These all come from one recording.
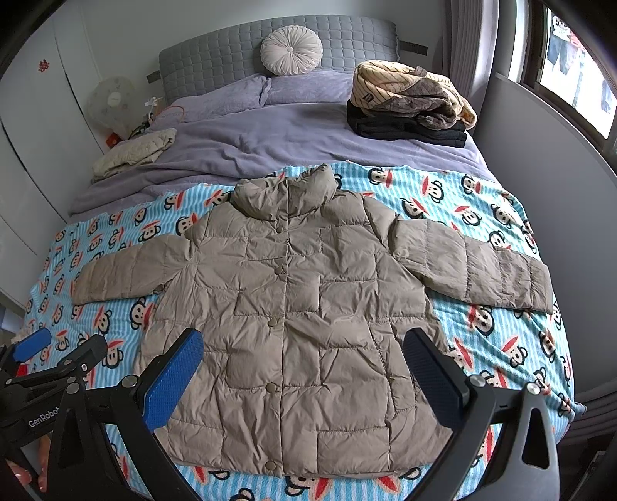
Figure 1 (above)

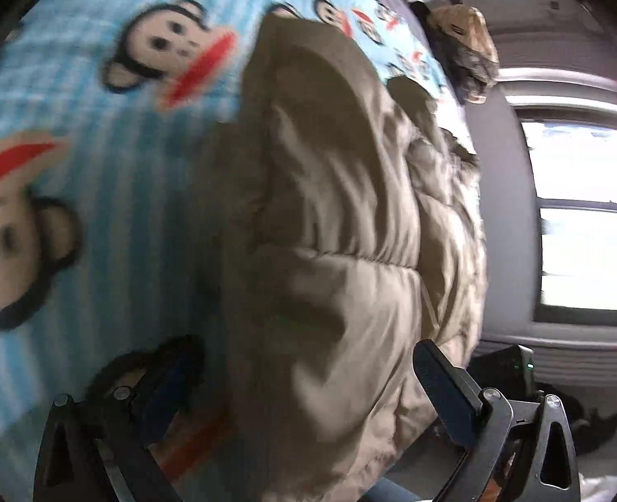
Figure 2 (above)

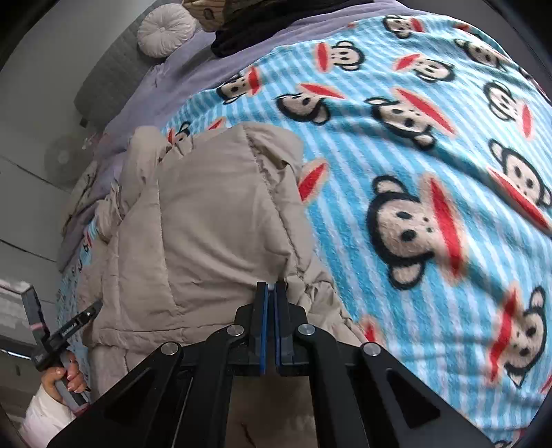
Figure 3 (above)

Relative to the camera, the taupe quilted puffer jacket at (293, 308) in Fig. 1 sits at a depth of 15.2in.
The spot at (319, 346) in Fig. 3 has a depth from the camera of 2.6in.
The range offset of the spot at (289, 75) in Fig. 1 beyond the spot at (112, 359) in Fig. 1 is 28.7in.
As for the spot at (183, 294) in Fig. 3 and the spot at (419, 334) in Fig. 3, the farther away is the spot at (183, 294) in Fig. 3.
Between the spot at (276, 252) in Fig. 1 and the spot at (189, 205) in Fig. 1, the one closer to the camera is the spot at (276, 252) in Fig. 1.
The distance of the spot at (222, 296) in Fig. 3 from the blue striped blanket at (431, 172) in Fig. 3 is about 6.5in.
